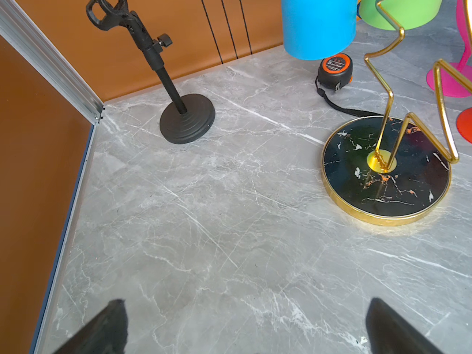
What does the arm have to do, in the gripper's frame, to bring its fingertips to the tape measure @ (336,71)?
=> 14.8 cm to the right, 4.4 cm up, 37.8 cm forward.
